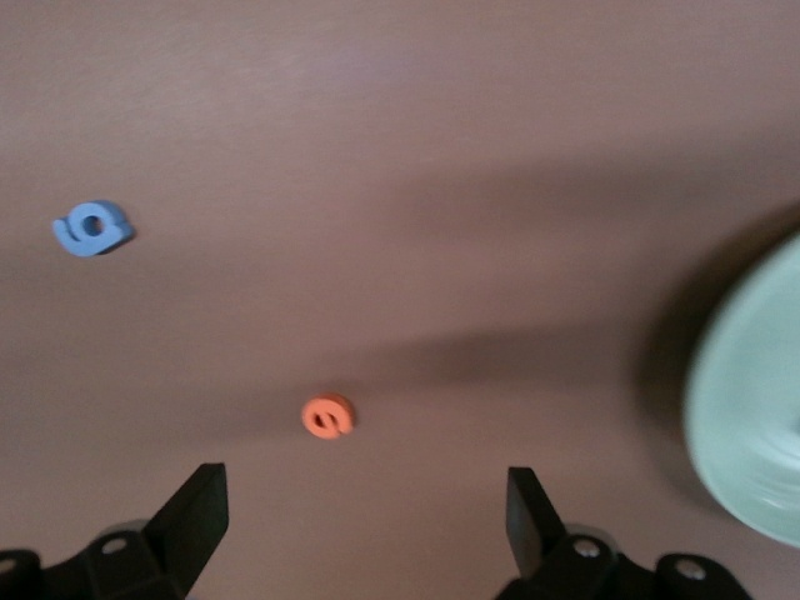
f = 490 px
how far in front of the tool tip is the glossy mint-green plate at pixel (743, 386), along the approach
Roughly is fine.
Around 3 inches
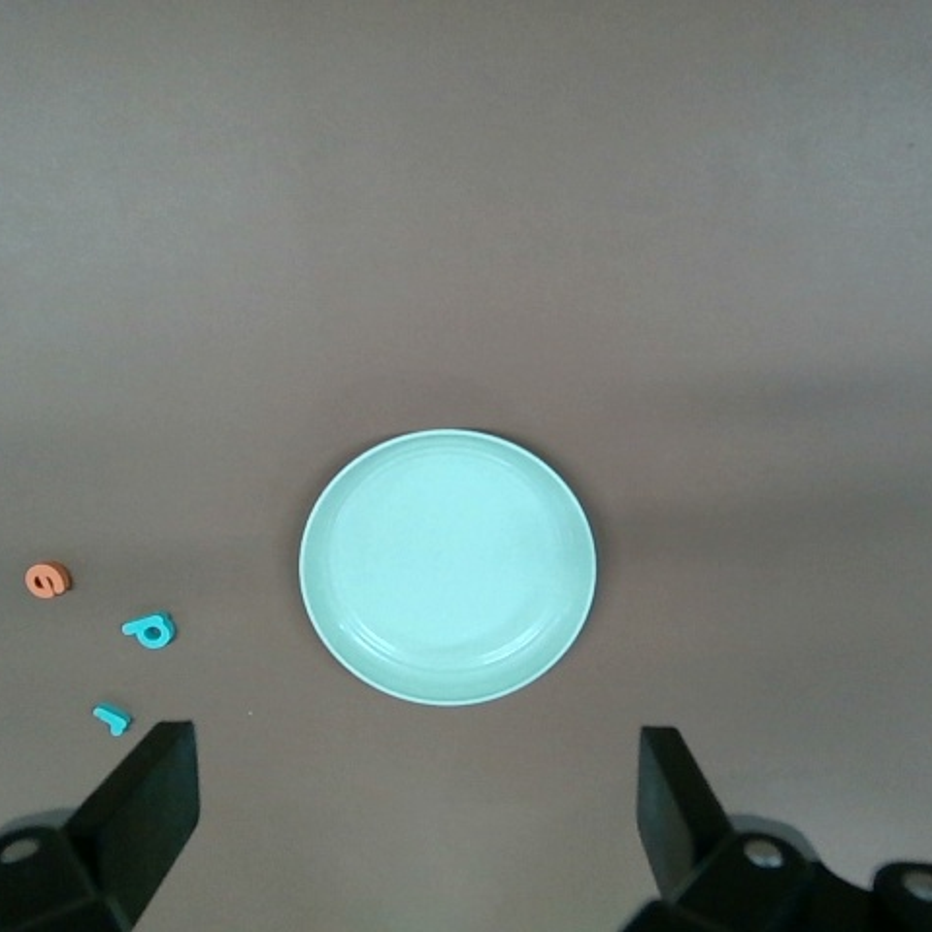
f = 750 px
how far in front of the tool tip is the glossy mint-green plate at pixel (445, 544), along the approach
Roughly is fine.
Around 14 inches
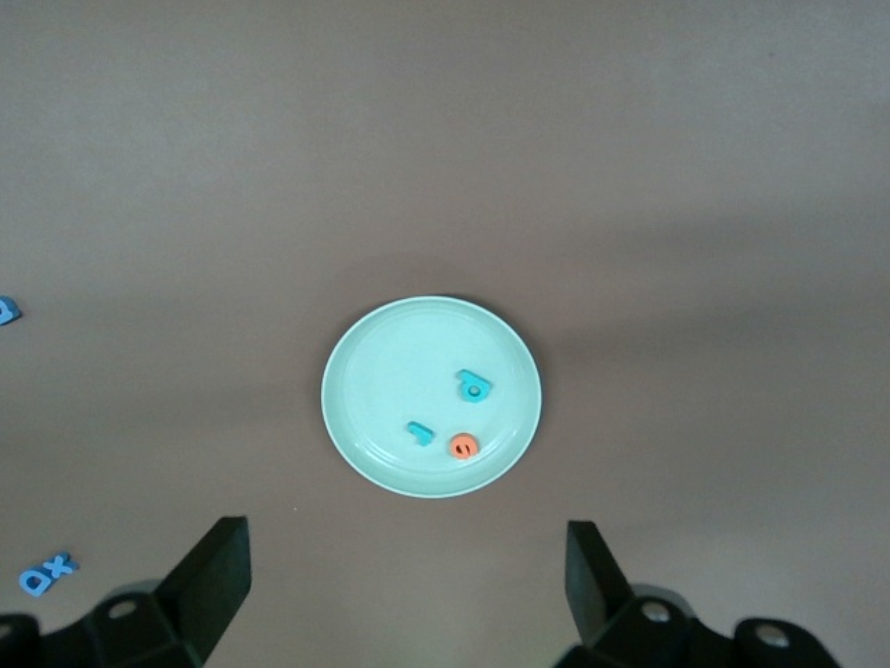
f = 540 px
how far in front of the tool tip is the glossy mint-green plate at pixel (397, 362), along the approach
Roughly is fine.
Around 13 inches
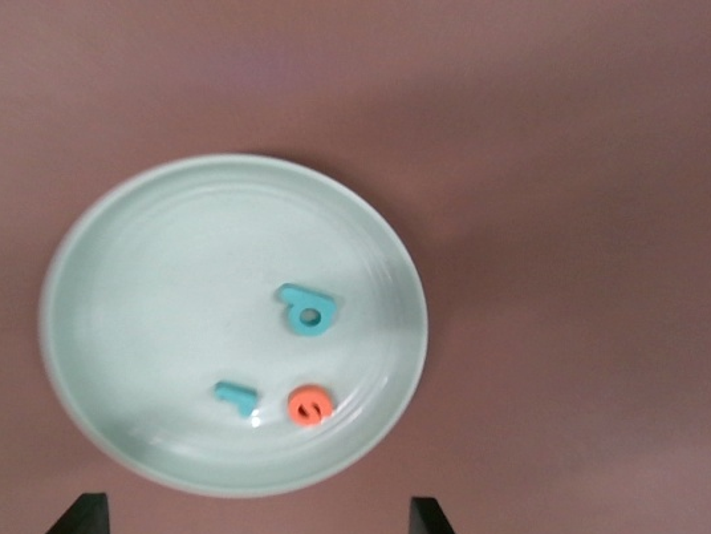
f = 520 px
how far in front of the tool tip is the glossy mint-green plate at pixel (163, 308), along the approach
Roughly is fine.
Around 5 inches
